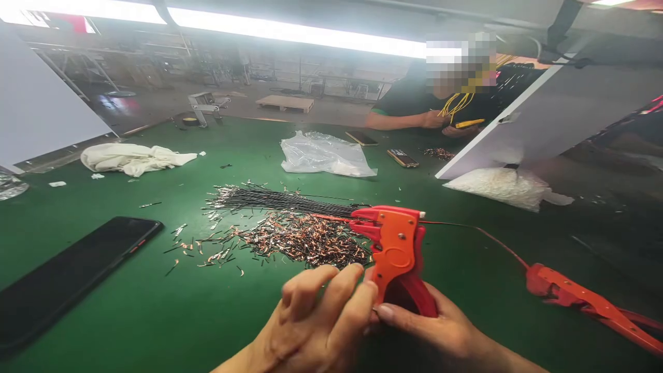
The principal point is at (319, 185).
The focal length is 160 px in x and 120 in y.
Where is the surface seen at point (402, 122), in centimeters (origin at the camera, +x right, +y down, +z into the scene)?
(34.8, -35.1, 69.0)

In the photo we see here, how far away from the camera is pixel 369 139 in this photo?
69.1 cm

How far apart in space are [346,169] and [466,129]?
59.9 cm

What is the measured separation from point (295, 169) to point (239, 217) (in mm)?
204

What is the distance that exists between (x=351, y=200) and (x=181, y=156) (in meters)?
0.45

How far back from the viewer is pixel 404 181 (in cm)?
45.8

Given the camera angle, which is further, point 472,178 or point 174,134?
point 174,134

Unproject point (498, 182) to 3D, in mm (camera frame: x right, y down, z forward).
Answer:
(422, -9, 386)

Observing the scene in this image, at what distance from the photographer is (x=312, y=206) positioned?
0.33 metres

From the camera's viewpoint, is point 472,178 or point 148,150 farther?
point 472,178

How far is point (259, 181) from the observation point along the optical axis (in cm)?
38.9

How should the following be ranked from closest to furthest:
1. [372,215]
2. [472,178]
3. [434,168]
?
[372,215] → [472,178] → [434,168]

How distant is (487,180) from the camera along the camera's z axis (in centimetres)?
39.4

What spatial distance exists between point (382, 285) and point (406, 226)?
0.09 meters

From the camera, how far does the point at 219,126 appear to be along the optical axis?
25.86 inches

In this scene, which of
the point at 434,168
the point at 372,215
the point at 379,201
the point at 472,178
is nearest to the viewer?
the point at 372,215

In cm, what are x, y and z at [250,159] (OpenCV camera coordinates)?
(-20.2, -9.9, 47.3)

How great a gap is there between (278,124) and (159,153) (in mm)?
486

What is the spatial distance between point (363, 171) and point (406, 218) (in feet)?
1.00

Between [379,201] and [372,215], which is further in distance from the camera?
[379,201]

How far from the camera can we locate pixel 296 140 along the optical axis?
0.48 metres

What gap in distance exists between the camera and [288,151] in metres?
0.46

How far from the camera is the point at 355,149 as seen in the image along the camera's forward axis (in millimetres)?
562
